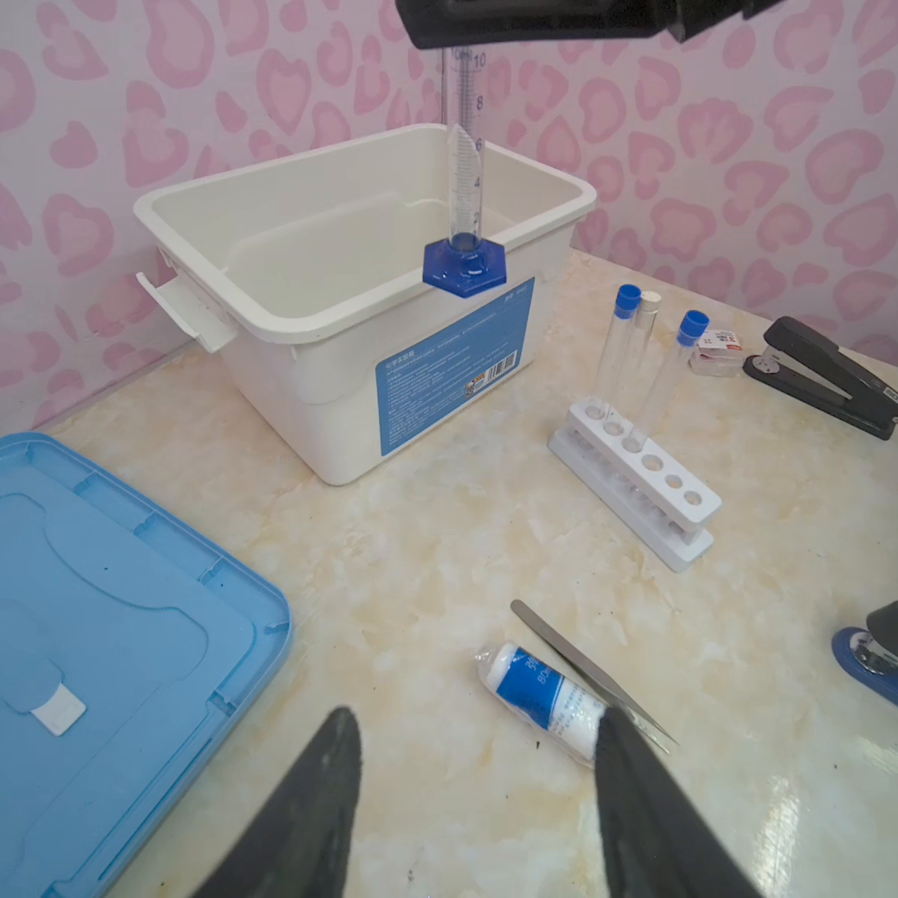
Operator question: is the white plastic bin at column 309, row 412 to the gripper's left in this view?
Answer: Yes.
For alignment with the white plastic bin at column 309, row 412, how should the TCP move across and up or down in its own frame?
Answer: 11 centimeters to the left and 5 centimeters down.
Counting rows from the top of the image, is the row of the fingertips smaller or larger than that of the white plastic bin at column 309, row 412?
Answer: Larger.
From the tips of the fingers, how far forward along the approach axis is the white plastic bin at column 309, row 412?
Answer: 27 centimeters.
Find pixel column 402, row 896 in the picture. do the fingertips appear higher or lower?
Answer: Higher.
